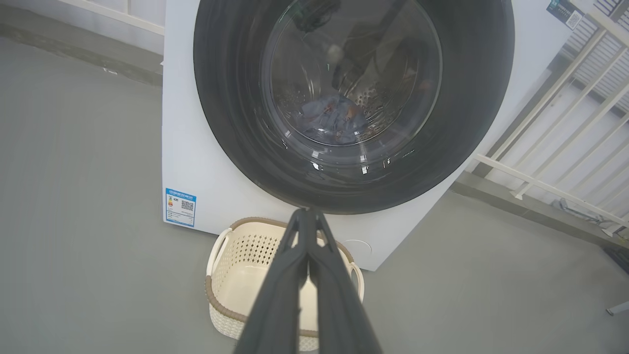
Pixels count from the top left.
A crop window starts centred on the image; to move it farther from the white railing located at <547, 139>, should it slide right or left? Answer in JSON. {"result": "left"}
Suppose the white railing located at <547, 139> and the blue label sticker located at <180, 200> were shifted, keeping their distances from the camera, so it looked straight through both. Which would be at the back, the blue label sticker located at <180, 200> or the white railing located at <547, 139>? Answer in JSON. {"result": "the white railing"}
Measuring horizontal pixel position from the image's left edge, is the blue label sticker located at <180, 200> nearer to that edge than the white railing located at <547, 139>? Answer in JSON. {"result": "yes"}
Comparing closeness to the camera, which of these claims is a mistake: the white railing located at <547, 139> is nearer or the blue label sticker located at <180, 200> is nearer? Answer in JSON. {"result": "the white railing is nearer"}
